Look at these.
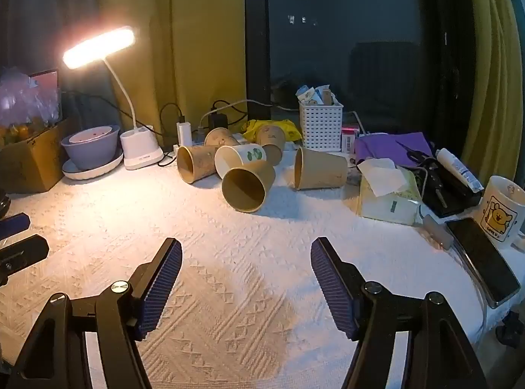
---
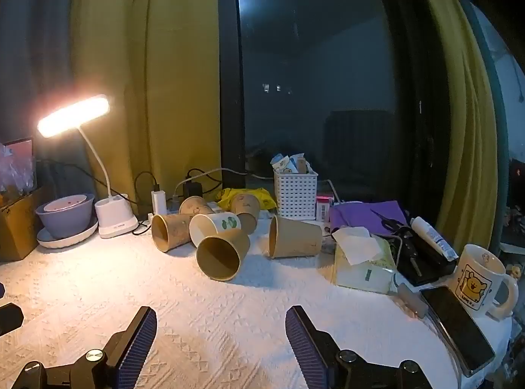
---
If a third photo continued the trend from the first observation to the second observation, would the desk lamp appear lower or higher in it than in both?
lower

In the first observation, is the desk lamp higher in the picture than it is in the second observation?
yes

